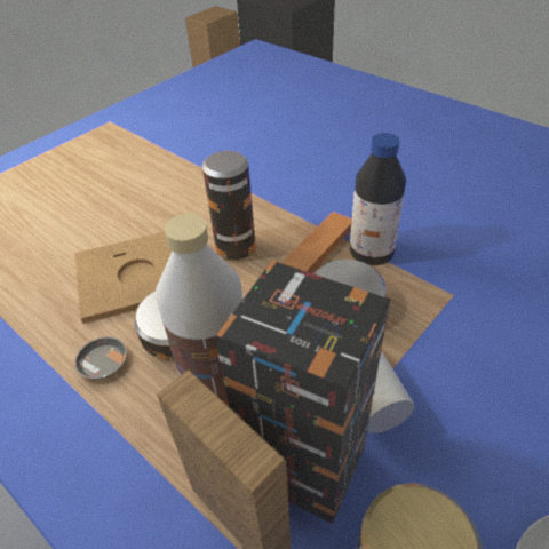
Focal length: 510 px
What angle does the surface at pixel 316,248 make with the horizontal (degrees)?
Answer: 1 degree
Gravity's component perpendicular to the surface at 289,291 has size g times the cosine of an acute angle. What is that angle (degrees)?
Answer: 0 degrees
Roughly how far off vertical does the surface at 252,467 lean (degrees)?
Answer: 90 degrees
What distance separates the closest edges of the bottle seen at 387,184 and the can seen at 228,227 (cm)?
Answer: 12.2 centimeters
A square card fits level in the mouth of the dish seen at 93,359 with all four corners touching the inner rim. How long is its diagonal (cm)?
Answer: 5.1 centimeters
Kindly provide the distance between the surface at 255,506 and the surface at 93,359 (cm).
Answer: 31.3 centimeters
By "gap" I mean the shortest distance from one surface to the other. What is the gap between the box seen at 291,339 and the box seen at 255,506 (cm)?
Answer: 1.1 centimeters
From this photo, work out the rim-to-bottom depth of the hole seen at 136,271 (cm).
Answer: 0.7 centimeters
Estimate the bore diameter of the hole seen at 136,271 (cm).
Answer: 4.6 centimeters
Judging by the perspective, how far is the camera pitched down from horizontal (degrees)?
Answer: 45 degrees
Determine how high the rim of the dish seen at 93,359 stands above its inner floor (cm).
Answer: 0.8 centimeters
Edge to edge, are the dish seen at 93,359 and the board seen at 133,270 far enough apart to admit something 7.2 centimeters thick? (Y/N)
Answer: N
